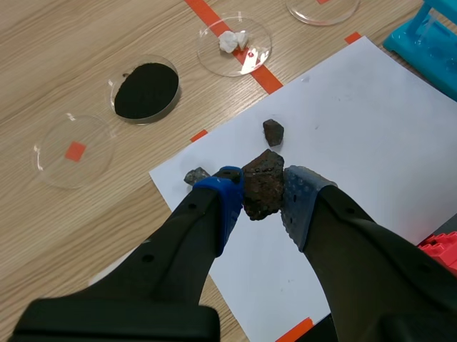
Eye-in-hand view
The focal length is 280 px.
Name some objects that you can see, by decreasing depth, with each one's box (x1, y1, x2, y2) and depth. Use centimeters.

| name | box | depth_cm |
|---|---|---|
| clear petri dish | [197, 12, 271, 77] | 33.4 |
| clear petri dish | [108, 55, 181, 125] | 32.7 |
| black powder | [114, 63, 179, 120] | 32.6 |
| white chunk | [219, 31, 238, 53] | 32.6 |
| white chunk | [235, 31, 248, 51] | 32.6 |
| clear petri dish | [34, 113, 114, 189] | 31.3 |
| white paper sheet | [150, 38, 457, 342] | 29.4 |
| small gray rock | [184, 167, 210, 186] | 27.1 |

